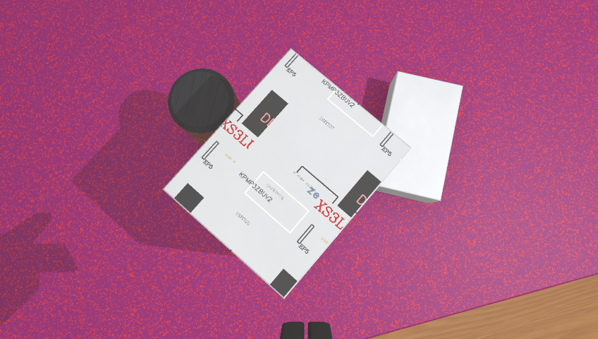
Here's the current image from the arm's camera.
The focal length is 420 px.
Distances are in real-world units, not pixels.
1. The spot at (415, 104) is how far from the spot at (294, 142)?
229 millimeters
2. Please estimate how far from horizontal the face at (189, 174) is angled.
0°
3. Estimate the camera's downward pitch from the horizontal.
82°
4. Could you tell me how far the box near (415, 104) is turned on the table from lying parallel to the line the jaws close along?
76°
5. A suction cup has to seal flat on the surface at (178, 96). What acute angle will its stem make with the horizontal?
90°
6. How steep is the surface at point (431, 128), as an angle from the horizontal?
0°
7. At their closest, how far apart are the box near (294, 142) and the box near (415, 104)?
8 millimeters
